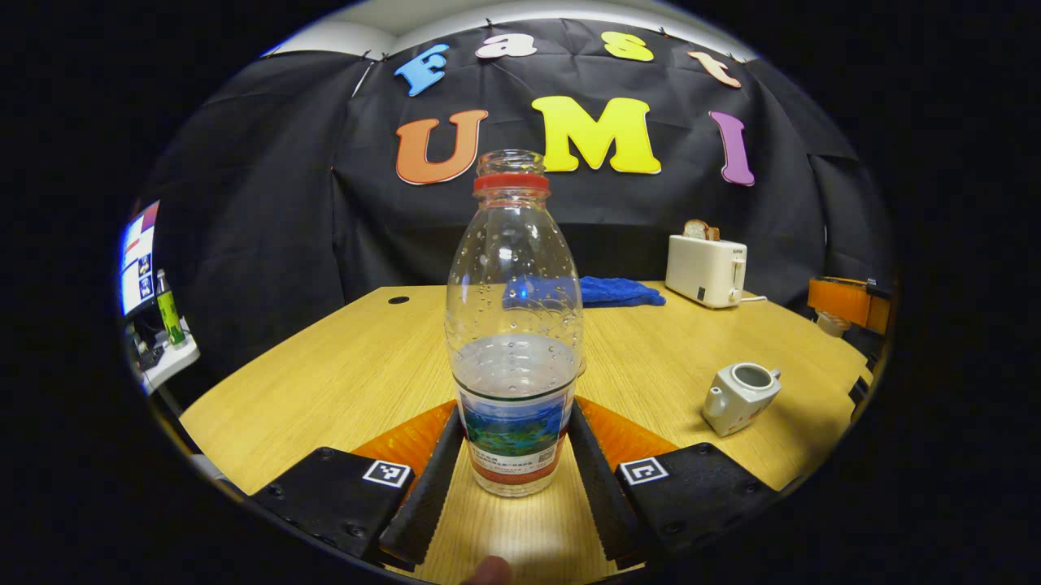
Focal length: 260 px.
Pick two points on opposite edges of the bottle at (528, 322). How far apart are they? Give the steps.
True span: about 5.3 cm
Endpoints: (445, 322), (581, 322)
Span in pixels = 581 - 445 = 136 px
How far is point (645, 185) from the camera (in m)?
0.548
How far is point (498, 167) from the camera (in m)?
0.086
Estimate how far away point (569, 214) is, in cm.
59.0
